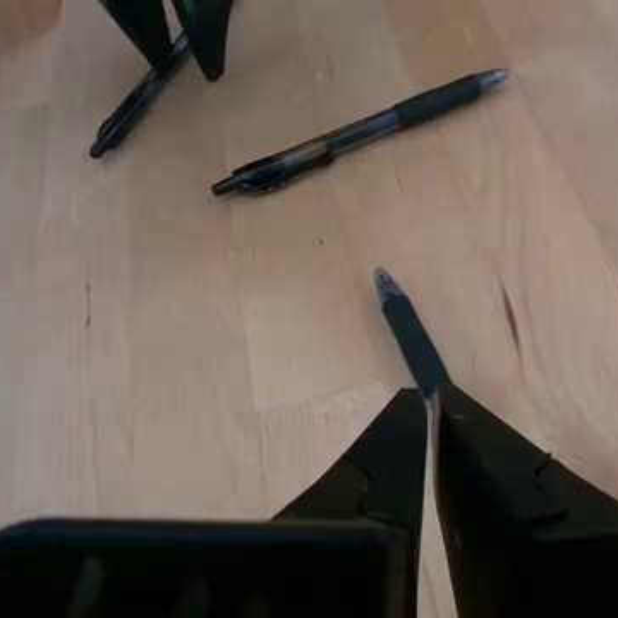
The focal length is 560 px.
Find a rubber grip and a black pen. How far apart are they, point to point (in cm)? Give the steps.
Rubber grip: at (457, 93), depth: about 24.7 cm
Black pen: at (270, 172), depth: about 24.4 cm
Offset in the image plane: about 9.0 cm
Depth offset = 24.7 - 24.4 = 0.3 cm
Straight-line distance = sqrt(offset in the image plane^2 + depth offset^2) = sqrt(9.0^2 + 0.3^2) = 9.0 cm
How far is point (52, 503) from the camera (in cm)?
19.5
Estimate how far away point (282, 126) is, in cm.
26.4
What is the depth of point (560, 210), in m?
0.22
